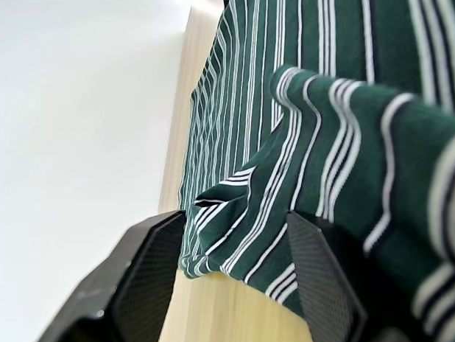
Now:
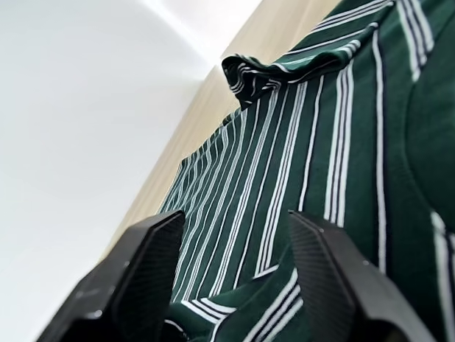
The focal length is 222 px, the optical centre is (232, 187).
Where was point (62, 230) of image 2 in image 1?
[105, 227]
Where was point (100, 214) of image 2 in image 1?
[134, 203]
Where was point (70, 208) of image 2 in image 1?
[103, 205]
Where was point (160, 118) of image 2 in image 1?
[154, 86]
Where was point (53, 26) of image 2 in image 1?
[11, 24]
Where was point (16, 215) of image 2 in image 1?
[57, 226]
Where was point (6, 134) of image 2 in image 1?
[14, 152]
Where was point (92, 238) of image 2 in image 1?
hidden
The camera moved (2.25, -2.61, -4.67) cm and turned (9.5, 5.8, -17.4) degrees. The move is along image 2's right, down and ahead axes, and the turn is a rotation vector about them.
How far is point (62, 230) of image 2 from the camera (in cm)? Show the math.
In image 1: (105, 227)
Lens distortion: small
With the camera's turn undone = (105, 227) rotated by (-9.5, -5.8, 17.4) degrees = (56, 222)
Shift in y = 222 - 230 = -8 px, too small to triangulate
Estimated depth ≈ 54.4 cm
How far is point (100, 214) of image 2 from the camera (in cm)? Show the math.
In image 1: (134, 203)
Lens distortion: small
With the camera's turn undone = (134, 203) rotated by (-9.5, -5.8, 17.4) degrees = (98, 206)
Shift in y = 206 - 214 = -8 px, too small to triangulate
Estimated depth ≈ 59.2 cm
